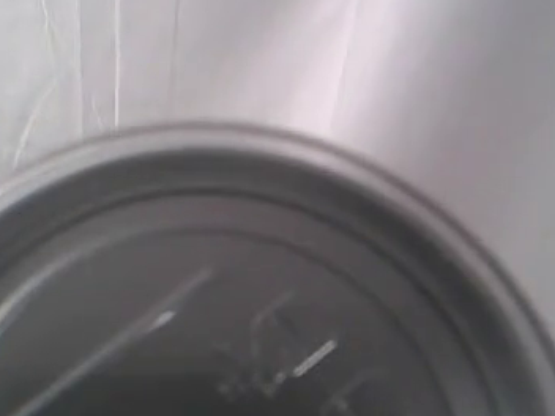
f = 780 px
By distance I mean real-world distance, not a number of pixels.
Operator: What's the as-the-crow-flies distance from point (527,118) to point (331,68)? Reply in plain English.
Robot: Estimated: 0.13 meters.
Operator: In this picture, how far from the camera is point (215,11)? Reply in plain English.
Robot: The camera is 0.56 meters from point (215,11).
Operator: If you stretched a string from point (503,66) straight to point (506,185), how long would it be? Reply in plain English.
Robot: That's roughly 0.07 meters.
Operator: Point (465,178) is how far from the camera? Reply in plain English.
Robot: The depth is 0.49 meters.
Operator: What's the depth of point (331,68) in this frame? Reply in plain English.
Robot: Looks like 0.52 meters.
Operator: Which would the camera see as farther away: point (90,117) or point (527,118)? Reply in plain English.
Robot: Point (90,117), I'd say.
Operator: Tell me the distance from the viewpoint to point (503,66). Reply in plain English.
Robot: Maybe 0.45 meters.
